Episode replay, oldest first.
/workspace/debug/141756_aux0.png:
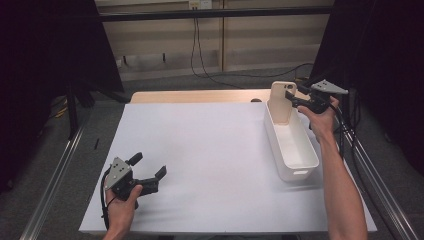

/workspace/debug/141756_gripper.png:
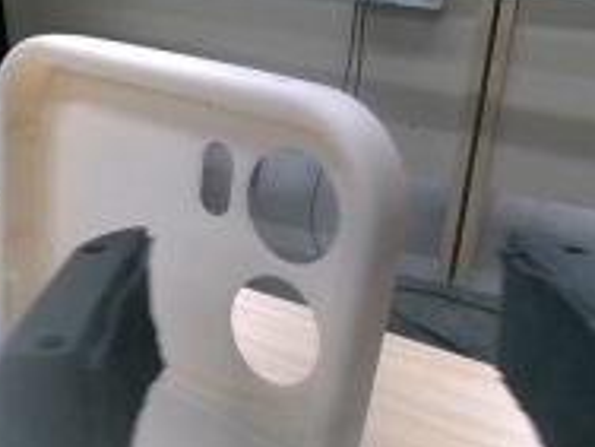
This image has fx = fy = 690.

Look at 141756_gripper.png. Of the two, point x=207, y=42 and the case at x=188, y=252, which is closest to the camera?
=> The case at x=188, y=252
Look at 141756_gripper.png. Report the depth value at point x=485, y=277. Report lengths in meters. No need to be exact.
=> 1.5 m
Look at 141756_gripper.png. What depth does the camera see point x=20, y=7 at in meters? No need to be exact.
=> 1.6 m
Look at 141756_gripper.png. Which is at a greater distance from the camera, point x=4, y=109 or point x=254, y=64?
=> Point x=254, y=64
